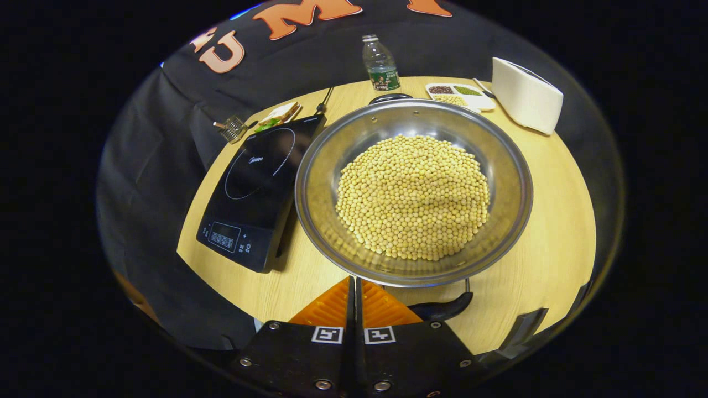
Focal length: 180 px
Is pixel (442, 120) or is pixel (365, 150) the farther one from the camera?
Pixel (365, 150)
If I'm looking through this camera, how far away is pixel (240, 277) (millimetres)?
219 millimetres
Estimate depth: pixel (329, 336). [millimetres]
54 millimetres
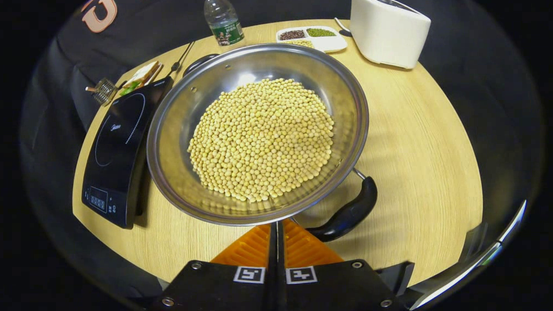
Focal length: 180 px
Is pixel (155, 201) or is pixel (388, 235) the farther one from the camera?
Pixel (155, 201)
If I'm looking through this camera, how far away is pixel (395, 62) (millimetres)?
225 millimetres
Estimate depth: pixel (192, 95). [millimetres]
205 millimetres
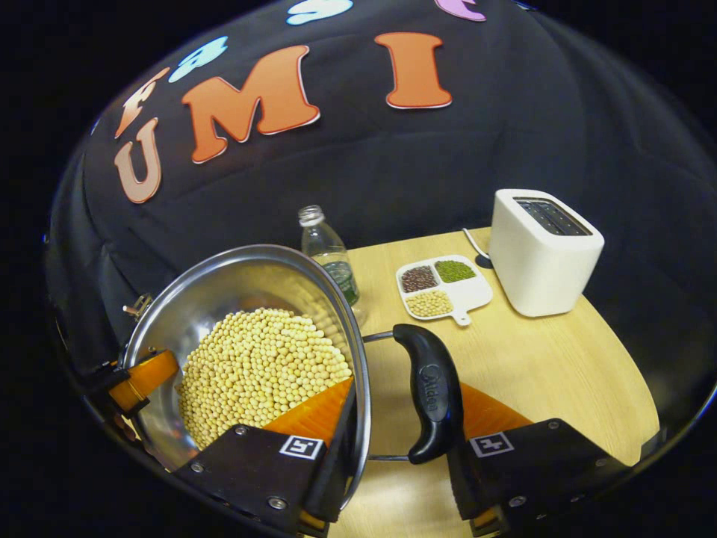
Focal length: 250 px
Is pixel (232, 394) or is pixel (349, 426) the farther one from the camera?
Pixel (232, 394)
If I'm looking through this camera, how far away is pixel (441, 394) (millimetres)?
85 millimetres
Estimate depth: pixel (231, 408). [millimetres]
147 millimetres
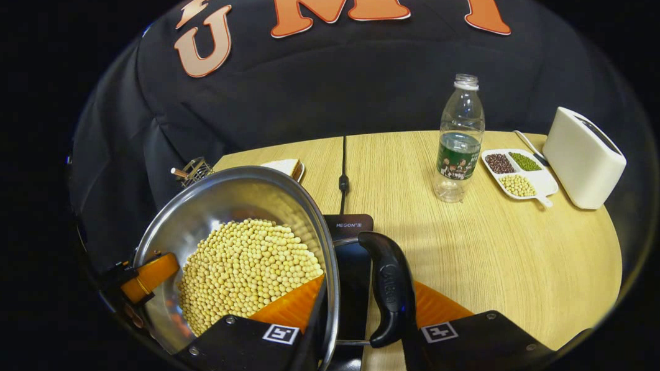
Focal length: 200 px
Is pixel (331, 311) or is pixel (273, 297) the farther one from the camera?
Pixel (273, 297)
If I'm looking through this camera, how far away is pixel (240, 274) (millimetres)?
169 millimetres
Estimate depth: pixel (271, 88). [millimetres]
481 millimetres
